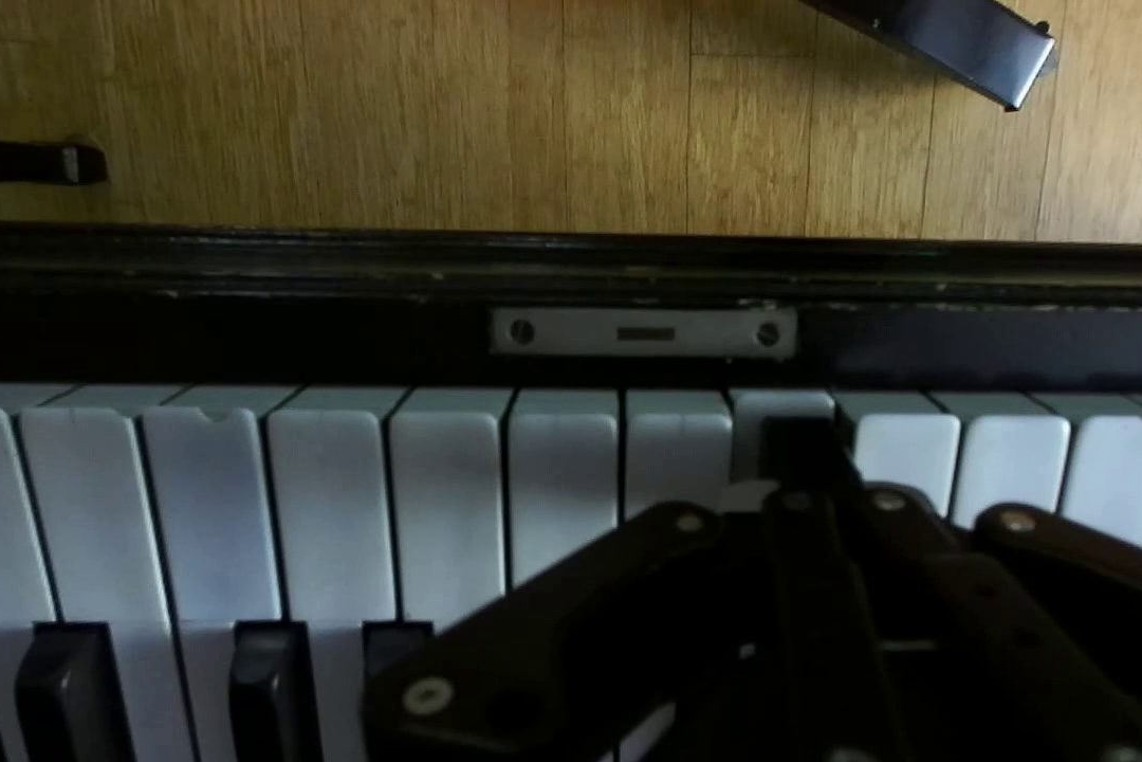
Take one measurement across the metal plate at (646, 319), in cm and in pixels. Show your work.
True size ~ 6.8 cm
Edges: (491, 333), (796, 333)
Size in the image = 796 - 491 = 305 px
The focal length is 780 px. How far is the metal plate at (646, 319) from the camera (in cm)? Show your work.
Depth = focal length * true size / size in the image = 780 * 6.8 / 305 = 17.4 cm
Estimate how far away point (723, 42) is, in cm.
82.3
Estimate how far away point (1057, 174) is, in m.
0.882
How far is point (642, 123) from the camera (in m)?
0.840
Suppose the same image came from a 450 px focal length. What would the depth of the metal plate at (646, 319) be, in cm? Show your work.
Depth = focal length * true size / size in the image = 450 * 6.8 / 305 = 10.0 cm
